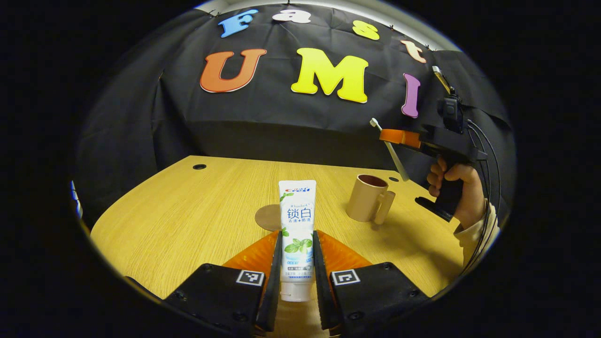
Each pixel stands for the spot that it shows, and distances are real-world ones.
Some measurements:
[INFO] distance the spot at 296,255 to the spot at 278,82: 0.643 m
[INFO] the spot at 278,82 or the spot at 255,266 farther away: the spot at 278,82
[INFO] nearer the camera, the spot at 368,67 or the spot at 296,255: the spot at 296,255
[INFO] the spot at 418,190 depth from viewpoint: 0.493 m
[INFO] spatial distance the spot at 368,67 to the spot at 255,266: 0.877 m
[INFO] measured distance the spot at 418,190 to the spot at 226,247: 0.699 m
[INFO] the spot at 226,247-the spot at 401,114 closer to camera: the spot at 226,247
